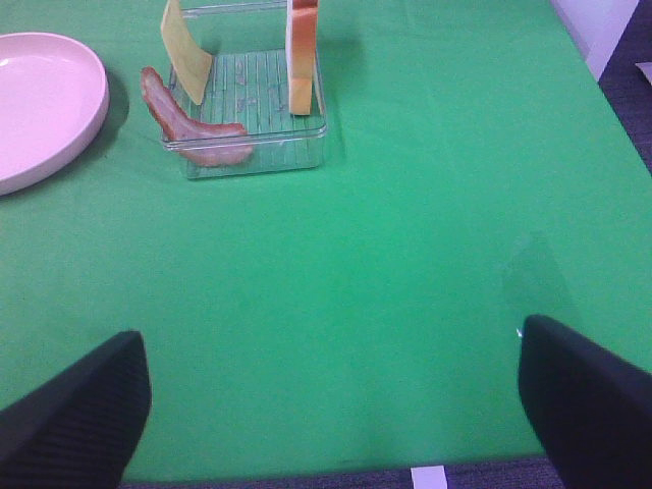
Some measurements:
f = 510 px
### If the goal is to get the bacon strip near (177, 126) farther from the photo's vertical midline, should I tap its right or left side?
right

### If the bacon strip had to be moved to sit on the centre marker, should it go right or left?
right

